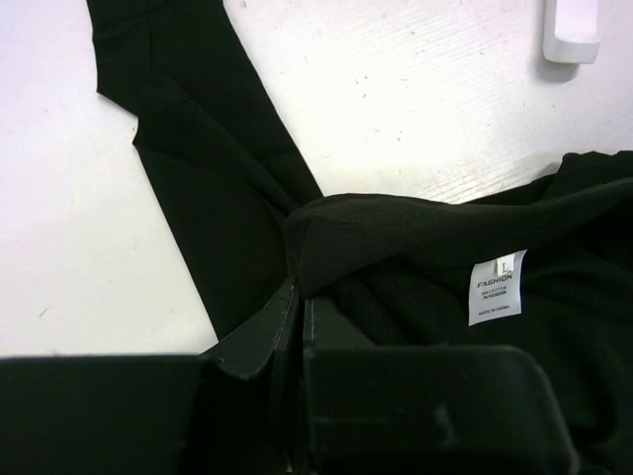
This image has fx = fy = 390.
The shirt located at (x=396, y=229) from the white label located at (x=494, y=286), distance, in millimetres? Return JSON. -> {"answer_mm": 86}
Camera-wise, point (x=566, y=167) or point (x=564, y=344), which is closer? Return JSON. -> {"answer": "point (x=564, y=344)"}
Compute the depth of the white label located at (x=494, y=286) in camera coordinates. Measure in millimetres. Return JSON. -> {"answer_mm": 193}
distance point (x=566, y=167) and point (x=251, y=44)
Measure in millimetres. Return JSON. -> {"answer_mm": 260}
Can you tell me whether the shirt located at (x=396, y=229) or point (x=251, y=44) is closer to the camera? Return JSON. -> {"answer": "shirt located at (x=396, y=229)"}
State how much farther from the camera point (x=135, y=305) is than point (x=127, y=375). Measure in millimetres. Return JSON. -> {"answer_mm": 282}
